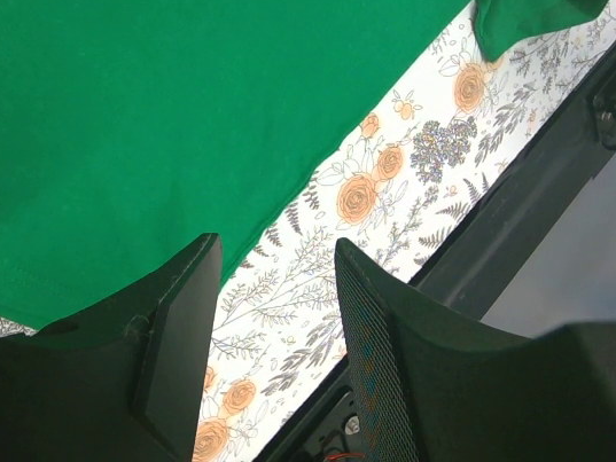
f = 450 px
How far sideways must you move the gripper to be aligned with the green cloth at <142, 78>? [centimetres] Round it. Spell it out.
Left: seven centimetres.
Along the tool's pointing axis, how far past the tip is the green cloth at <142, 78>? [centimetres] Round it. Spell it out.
Twelve centimetres.
